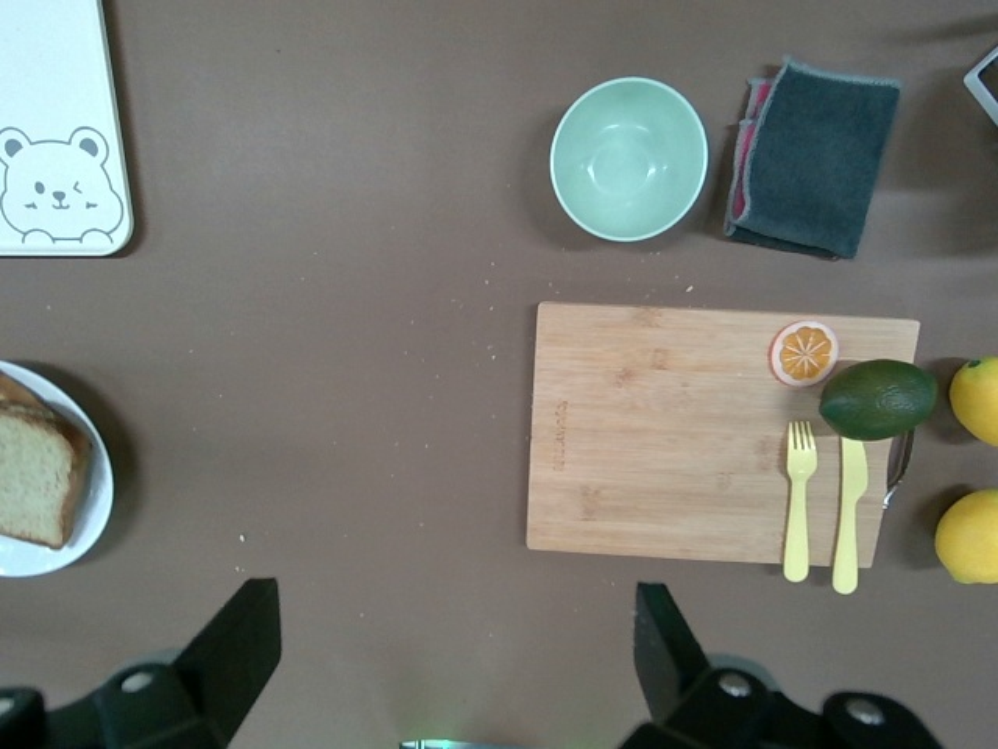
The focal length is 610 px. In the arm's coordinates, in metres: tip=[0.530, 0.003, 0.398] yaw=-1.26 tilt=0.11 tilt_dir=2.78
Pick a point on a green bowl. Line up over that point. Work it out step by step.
Green bowl: pixel (629, 149)
Spot straight below the gripper: (517, 353)
Offset right in the image ≈ 0.092 m
Offset up in the image ≈ 0.173 m
Image right, in the arm's axes = (cos(yaw), sin(yaw)) = (cos(-1.26), sin(-1.26)) = (0.306, -0.952)
Image up, in the arm's axes = (-sin(yaw), cos(yaw)) = (0.952, 0.306)
Move = offset right × image right + offset up × image up = 0.092 × (0.306, -0.952) + 0.173 × (0.952, 0.306) = (0.193, -0.035) m
Goal = tip + move = (0.530, 0.003) + (0.193, -0.035) = (0.723, -0.032) m
Distance to move = √(0.193² + (-0.035)²) = 0.196 m
Already lined up (within 0.02 m)? 0.196 ≥ 0.02, so no
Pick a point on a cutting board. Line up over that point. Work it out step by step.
Cutting board: pixel (663, 412)
Spot straight below the gripper: (517, 353)
Offset right in the image ≈ 0.131 m
Offset up in the image ≈ -0.051 m
Image right, in the arm's axes = (cos(yaw), sin(yaw)) = (cos(-1.26), sin(-1.26)) = (0.306, -0.952)
Image up, in the arm's axes = (-sin(yaw), cos(yaw)) = (0.952, 0.306)
Move = offset right × image right + offset up × image up = 0.131 × (0.306, -0.952) + (-0.051) × (0.952, 0.306) = (-0.008, -0.140) m
Goal = tip + move = (0.530, 0.003) + (-0.008, -0.140) = (0.522, -0.137) m
Distance to move = √((-0.008)² + (-0.140)²) = 0.140 m
Already lined up (within 0.02 m)? 0.140 ≥ 0.02, so no
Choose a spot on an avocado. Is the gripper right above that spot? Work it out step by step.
Avocado: pixel (878, 398)
Spot straight below the gripper: (517, 353)
Offset right in the image ≈ 0.287 m
Offset up in the image ≈ -0.023 m
Image right, in the arm's axes = (cos(yaw), sin(yaw)) = (cos(-1.26), sin(-1.26)) = (0.306, -0.952)
Image up, in the arm's axes = (-sin(yaw), cos(yaw)) = (0.952, 0.306)
Move = offset right × image right + offset up × image up = 0.287 × (0.306, -0.952) + (-0.023) × (0.952, 0.306) = (0.066, -0.280) m
Goal = tip + move = (0.530, 0.003) + (0.066, -0.280) = (0.596, -0.277) m
Distance to move = √(0.066² + (-0.280)²) = 0.288 m
Lined up (within 0.02 m)? 0.288 ≥ 0.02, so no
